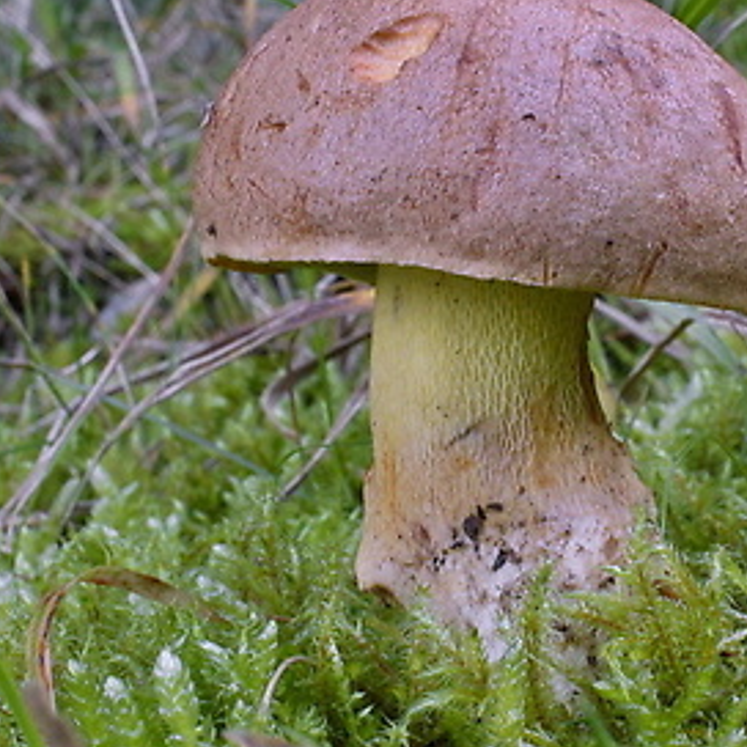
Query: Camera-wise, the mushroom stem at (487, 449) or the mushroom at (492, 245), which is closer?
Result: Looks like the mushroom.
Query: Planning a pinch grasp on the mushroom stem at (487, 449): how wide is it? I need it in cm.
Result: Something like 4.0 centimeters.
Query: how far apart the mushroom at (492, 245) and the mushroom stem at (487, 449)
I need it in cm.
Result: Looks like 5.3 centimeters.
